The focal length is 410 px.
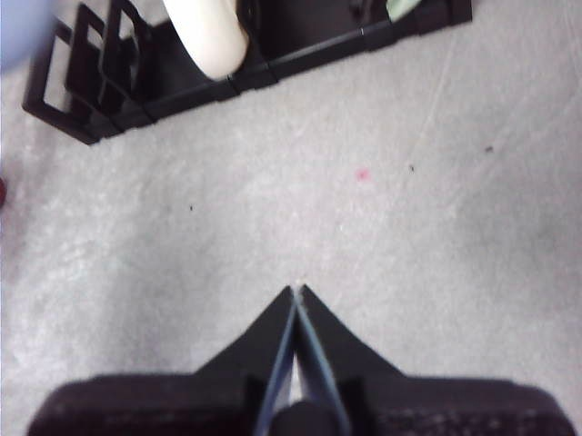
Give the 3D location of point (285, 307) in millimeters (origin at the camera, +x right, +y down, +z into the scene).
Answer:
(-3, 25, 111)

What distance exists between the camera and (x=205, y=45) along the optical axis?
0.983 feet

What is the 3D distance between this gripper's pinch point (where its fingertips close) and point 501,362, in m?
0.18

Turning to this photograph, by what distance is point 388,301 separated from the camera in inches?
11.20

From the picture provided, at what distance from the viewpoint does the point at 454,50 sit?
12.67 inches

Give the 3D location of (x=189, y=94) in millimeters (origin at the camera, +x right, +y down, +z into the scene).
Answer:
(-104, -117, 393)

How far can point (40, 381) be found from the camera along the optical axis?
0.38 meters

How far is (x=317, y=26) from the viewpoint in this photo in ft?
1.23

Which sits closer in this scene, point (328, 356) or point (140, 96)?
point (328, 356)

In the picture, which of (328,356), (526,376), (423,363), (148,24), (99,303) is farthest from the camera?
(148,24)

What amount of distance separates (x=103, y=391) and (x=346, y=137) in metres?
0.30

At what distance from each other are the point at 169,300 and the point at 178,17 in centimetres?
22.3

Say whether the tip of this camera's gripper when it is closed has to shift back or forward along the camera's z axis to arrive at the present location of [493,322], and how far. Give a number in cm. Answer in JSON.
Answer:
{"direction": "forward", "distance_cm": 12.3}

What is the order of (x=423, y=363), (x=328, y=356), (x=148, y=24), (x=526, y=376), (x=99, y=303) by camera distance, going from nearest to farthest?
(x=328, y=356)
(x=526, y=376)
(x=423, y=363)
(x=99, y=303)
(x=148, y=24)

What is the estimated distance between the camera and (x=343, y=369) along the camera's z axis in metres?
0.08

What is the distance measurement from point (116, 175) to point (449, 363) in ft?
1.17

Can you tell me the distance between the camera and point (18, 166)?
498mm

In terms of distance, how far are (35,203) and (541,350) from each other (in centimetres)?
50.1

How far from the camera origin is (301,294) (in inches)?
4.81

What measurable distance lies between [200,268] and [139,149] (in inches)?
6.25

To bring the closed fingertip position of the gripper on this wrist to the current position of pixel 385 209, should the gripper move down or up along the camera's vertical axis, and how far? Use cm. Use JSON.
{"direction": "up", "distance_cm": 3.1}

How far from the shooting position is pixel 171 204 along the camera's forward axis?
0.39 metres

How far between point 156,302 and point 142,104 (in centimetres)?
19.4

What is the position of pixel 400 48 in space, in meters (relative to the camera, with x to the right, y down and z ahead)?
(0.085, -0.140, 0.342)

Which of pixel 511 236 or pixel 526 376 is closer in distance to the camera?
pixel 526 376

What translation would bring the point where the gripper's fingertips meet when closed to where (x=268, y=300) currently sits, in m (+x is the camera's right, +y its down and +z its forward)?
(-0.023, 0.039, 0.186)

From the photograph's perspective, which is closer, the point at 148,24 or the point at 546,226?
the point at 546,226
